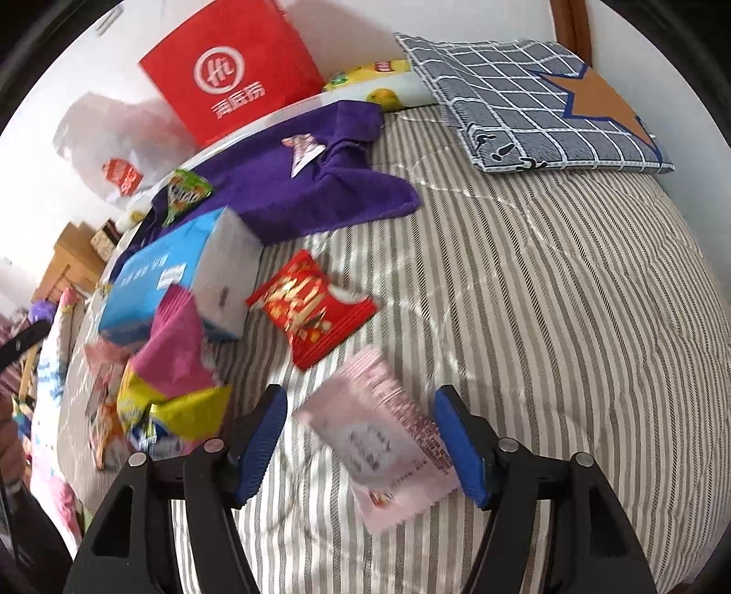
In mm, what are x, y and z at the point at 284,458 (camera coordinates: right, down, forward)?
(-41, 76, 133)

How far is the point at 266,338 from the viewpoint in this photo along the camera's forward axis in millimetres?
175

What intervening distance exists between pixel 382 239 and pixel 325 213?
0.05 m

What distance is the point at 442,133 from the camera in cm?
23.9

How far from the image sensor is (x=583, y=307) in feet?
0.40

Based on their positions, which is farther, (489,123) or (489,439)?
(489,123)

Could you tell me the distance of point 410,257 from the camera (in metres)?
0.17

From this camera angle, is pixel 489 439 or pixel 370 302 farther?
pixel 370 302

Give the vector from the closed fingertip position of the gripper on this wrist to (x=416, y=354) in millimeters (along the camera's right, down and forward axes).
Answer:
(27, -18, 12)

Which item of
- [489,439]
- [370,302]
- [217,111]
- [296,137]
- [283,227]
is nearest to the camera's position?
[489,439]

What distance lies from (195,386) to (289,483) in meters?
0.07

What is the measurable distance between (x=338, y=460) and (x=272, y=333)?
9.1 cm

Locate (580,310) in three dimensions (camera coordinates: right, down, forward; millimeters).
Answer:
(121, -4, 121)

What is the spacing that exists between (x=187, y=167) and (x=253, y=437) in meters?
0.45

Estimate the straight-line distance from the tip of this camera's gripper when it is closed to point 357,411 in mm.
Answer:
9

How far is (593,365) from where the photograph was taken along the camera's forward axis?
0.346 feet

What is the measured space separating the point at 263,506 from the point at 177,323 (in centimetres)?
11.0

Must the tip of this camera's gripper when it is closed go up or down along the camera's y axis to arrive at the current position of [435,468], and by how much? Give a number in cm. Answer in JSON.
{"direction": "down", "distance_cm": 3.1}

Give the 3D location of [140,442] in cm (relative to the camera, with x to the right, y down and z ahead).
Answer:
(-12.2, 6.9, 10.8)

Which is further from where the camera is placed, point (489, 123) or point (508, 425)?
point (489, 123)

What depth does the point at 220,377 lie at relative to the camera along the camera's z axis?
6.75 inches

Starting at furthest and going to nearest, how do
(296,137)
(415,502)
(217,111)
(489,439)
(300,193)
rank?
1. (217,111)
2. (296,137)
3. (300,193)
4. (415,502)
5. (489,439)

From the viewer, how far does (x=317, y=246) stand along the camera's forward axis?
20.2cm

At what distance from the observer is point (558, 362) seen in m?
0.11

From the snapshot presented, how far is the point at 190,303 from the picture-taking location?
5.17 inches

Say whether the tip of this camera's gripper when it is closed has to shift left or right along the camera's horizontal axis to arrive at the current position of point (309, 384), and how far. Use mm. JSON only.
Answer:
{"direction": "left", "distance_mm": 29}

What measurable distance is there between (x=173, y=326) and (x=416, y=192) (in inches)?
7.39
